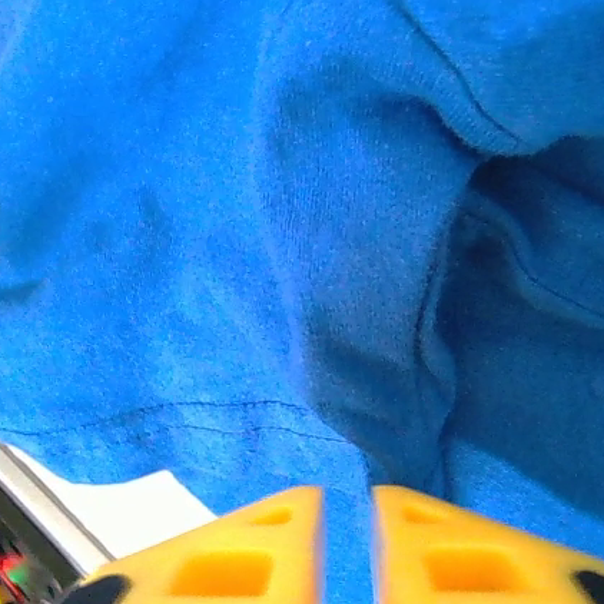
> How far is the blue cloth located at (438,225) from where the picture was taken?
From the viewpoint of this photo, the blue cloth is 79 mm away.
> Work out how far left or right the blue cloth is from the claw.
The off-center distance of the blue cloth from the gripper centerline is 13 mm to the right.
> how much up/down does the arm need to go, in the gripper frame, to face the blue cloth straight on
The up/down move of the end effector in its own frame that lines it up with the blue cloth is 47 mm up.
